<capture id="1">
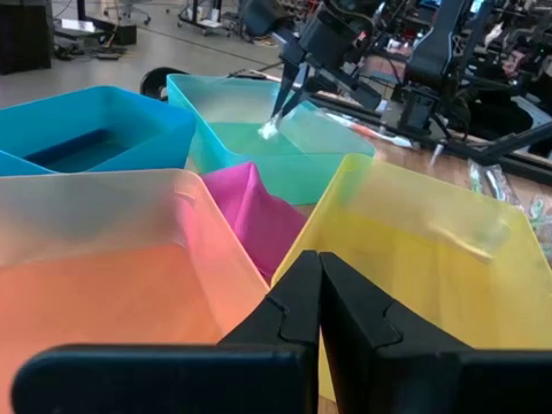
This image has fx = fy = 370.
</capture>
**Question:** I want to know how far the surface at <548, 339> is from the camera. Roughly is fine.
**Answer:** ~27 centimeters

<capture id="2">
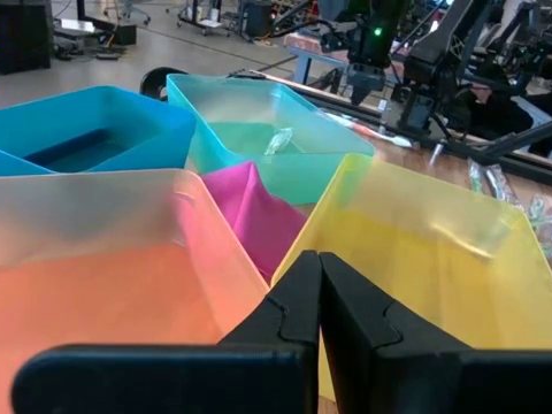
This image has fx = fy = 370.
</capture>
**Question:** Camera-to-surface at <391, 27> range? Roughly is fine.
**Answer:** ~52 centimeters

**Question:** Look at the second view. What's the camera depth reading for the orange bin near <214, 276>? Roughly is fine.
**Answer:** ~30 centimeters

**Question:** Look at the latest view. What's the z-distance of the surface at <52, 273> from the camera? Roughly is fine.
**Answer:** ~30 centimeters

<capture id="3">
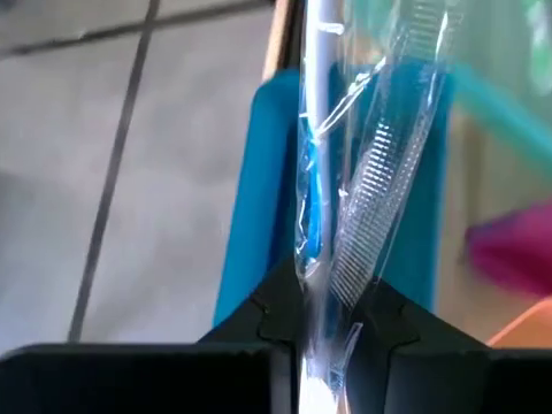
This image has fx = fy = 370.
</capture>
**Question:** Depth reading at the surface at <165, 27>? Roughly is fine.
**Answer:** ~176 centimeters

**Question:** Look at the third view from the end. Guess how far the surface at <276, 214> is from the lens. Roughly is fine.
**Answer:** ~36 centimeters

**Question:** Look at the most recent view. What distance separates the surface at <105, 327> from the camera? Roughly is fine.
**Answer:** ~150 centimeters

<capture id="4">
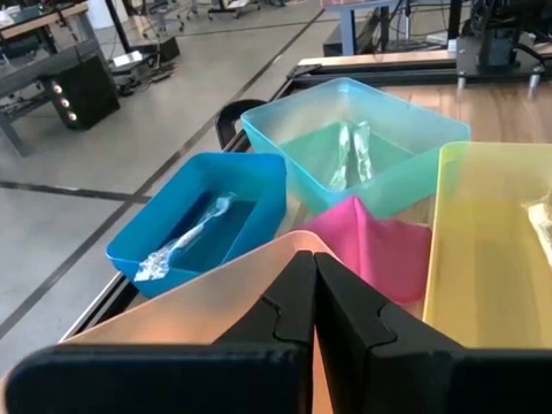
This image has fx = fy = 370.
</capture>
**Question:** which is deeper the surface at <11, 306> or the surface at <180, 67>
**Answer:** the surface at <180, 67>

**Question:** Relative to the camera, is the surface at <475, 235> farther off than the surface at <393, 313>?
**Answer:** yep

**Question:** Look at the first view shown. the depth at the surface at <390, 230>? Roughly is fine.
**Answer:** ~46 centimeters

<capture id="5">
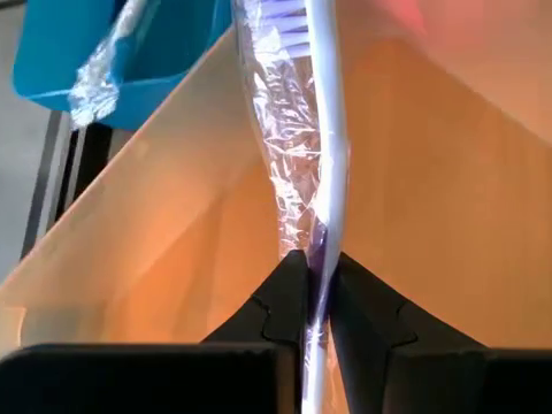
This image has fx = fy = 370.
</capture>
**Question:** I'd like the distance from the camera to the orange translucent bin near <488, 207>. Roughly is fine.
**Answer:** ~16 centimeters

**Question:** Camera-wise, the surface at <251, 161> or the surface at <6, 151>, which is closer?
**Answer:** the surface at <251, 161>

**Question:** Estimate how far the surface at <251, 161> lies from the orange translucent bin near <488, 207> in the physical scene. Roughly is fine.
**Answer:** ~12 centimeters

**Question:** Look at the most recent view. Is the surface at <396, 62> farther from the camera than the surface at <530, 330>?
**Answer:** yep

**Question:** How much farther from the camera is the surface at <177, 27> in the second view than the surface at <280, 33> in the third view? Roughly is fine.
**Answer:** 421 centimeters

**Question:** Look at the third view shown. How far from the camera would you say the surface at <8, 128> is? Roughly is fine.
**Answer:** ~217 centimeters

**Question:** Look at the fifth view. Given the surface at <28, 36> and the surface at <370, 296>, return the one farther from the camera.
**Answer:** the surface at <28, 36>

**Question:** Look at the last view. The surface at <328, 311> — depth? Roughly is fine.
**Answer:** ~9 centimeters

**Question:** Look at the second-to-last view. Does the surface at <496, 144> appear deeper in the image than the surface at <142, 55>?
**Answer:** nope

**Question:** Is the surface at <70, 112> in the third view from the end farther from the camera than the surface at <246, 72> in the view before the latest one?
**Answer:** nope

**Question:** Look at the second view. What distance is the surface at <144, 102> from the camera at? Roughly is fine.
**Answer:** ~49 centimeters

